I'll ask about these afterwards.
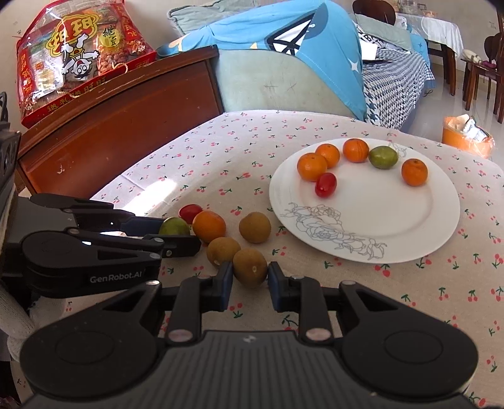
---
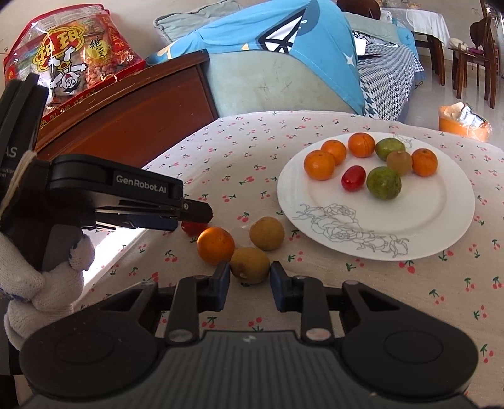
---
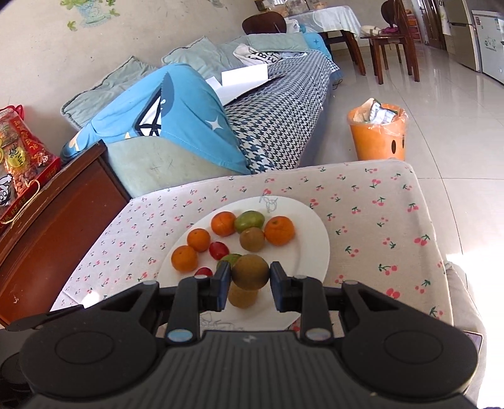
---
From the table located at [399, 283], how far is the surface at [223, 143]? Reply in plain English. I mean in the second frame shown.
Measured point to point, the table located at [399, 283] and the surface at [223, 143] are 338 millimeters apart.
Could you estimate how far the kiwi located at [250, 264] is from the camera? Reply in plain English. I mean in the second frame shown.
The camera's distance to the kiwi located at [250, 264] comes out to 140 millimeters.
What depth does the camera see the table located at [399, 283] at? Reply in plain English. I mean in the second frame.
The estimated depth of the table located at [399, 283] from the camera is 131 millimeters.
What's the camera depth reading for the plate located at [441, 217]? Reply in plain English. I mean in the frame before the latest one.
In camera coordinates, the plate located at [441, 217] has a depth of 147 millimeters.
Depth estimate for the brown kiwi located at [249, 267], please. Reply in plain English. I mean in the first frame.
The camera sees the brown kiwi located at [249, 267] at a depth of 140 millimeters.
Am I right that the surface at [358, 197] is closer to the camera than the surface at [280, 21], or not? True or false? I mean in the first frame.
True
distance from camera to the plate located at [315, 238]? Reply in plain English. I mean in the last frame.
The distance from the camera to the plate located at [315, 238] is 226 millimeters.
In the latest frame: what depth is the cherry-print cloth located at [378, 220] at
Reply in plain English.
In camera coordinates, the cherry-print cloth located at [378, 220] has a depth of 225 millimeters.
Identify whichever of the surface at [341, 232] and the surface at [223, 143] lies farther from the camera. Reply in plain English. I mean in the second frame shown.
Ranking the surface at [341, 232] and the surface at [223, 143] by depth, the farther comes out as the surface at [223, 143].
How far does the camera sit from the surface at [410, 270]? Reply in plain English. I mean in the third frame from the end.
From where the picture was taken, the surface at [410, 270] is about 148 millimeters away.
